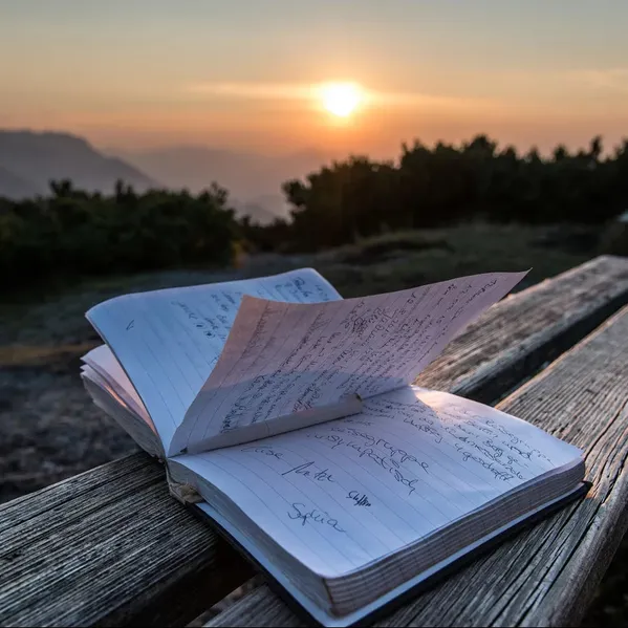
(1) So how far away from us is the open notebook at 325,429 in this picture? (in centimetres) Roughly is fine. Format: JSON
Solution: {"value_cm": 50}
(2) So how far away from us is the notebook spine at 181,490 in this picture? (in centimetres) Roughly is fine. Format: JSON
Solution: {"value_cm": 45}
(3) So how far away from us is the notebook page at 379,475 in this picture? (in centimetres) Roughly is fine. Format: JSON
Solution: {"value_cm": 45}
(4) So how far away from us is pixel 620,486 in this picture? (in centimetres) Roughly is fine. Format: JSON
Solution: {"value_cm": 48}
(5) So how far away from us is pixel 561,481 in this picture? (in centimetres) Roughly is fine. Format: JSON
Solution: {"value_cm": 46}
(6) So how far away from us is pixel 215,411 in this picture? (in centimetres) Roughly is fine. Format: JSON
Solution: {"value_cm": 46}
